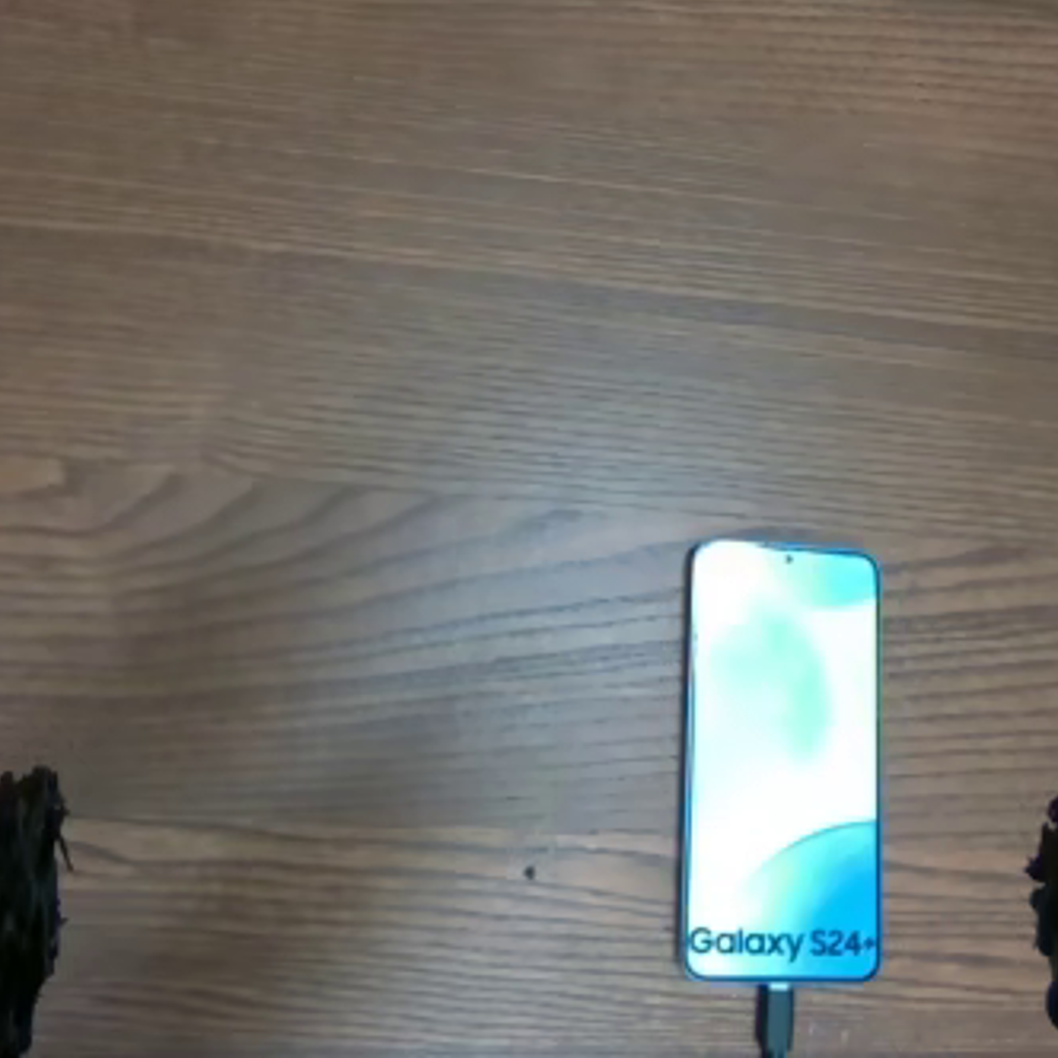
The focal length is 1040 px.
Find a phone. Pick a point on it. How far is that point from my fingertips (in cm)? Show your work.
Where the fingertips would meet: at (550, 852), depth ≈ 9.5 cm
Phone: at (782, 903), depth ≈ 37.2 cm
Ahead = object depth - fingertip depth = 37.2 - 9.5 = 27.7 cm
Right of the fingertips ≈ 8.1 cm
Down from the fingertips ≈ 11.7 cm
Total distance = √(ahead² + right² + down²) = √(27.7² + 8.1² + 11.7²) = 31.1 cm
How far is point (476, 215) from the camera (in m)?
0.412
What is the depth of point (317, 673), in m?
0.368
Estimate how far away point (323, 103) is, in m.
0.410
